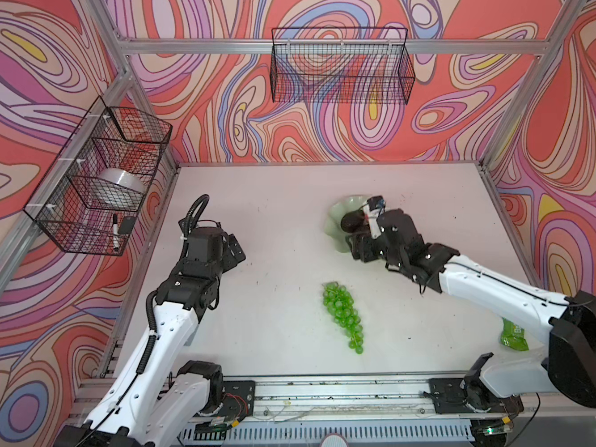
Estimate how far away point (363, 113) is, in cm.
112.6
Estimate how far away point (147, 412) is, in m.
0.428
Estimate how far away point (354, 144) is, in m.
1.226
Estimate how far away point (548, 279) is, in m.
0.961
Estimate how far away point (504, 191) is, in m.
1.196
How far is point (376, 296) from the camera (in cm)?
91.4
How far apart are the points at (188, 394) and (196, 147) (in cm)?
85.1
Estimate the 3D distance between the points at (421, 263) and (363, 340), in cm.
33.1
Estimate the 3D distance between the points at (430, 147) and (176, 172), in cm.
96.4
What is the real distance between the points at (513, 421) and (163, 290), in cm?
78.4
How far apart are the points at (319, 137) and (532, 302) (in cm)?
86.6
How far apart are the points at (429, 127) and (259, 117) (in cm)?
60.0
